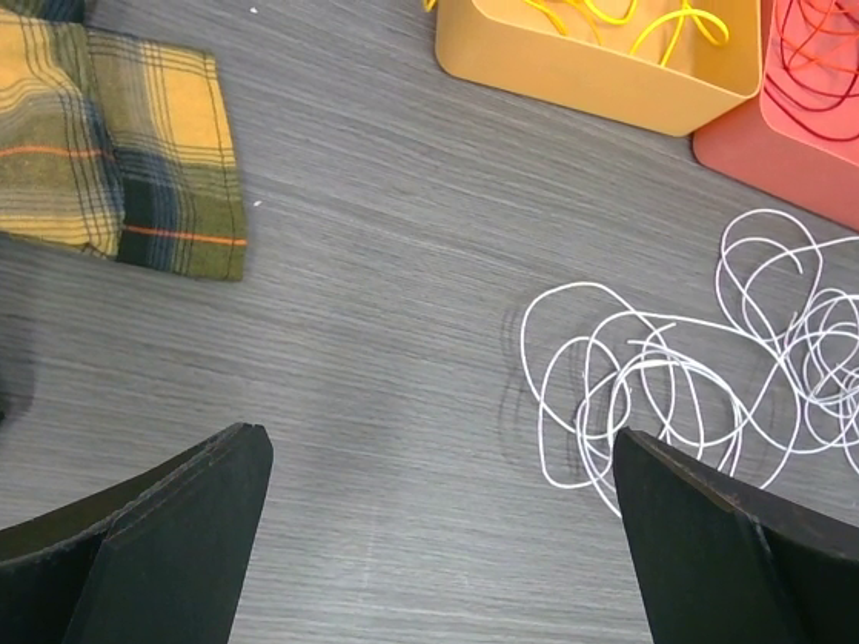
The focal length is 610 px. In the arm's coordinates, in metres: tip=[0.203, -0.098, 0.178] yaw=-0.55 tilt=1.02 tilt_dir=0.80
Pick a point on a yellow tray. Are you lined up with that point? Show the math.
Yellow tray: pixel (501, 45)
Where the gripper would land if it went straight down: (332, 440)
Offset right in the picture ≈ 0.075 m
Offset up in the picture ≈ 0.202 m
Picture right, in the arm's axes = (cos(yaw), sin(yaw)) = (cos(-0.55), sin(-0.55)) = (0.853, -0.523)
Picture up, in the arm's axes = (-sin(yaw), cos(yaw)) = (0.523, 0.853)
Move = offset right * picture right + offset up * picture up = 0.075 * (0.853, -0.523) + 0.202 * (0.523, 0.853) = (0.170, 0.133) m
New position = tip + move = (0.203, -0.098) + (0.170, 0.133) = (0.373, 0.035) m
Distance to move = sqrt(0.170^2 + 0.133^2) = 0.216 m
Lined up (within 0.02 m)? 0.216 >= 0.02, so no
